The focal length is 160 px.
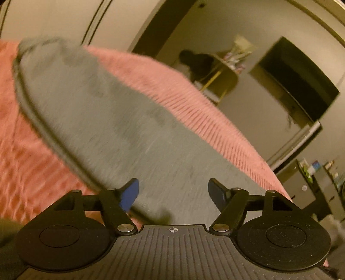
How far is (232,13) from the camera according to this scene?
5.323 ft

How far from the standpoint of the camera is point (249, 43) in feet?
4.731

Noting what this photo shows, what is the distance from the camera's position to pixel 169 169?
23.4cm

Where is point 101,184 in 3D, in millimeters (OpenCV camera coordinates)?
(-85, 52, 170)

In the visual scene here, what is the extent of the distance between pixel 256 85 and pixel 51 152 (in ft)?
6.708

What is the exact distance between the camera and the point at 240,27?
63.54 inches

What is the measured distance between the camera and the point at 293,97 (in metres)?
1.376

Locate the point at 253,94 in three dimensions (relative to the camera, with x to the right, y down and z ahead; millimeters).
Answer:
(980, -564, 1734)

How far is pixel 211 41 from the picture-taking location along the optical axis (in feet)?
6.217

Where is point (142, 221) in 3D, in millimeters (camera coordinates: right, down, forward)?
(-35, 92, 163)

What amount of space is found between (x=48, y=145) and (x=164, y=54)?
8.660ft

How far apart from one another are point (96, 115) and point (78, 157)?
8.3cm

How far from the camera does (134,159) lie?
21.2 cm

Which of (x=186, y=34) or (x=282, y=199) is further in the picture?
(x=186, y=34)

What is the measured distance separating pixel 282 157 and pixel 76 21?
223.2 centimetres

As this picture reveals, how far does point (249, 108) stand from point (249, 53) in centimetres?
67.5

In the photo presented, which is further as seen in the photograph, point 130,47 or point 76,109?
point 130,47

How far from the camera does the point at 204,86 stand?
1647mm

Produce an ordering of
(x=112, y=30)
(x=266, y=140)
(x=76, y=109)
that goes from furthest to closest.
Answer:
1. (x=266, y=140)
2. (x=112, y=30)
3. (x=76, y=109)

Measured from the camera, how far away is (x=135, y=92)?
31.0cm

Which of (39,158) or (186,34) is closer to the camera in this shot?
(39,158)

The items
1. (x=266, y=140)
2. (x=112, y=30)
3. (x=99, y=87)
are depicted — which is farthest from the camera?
(x=266, y=140)

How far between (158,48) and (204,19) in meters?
0.926
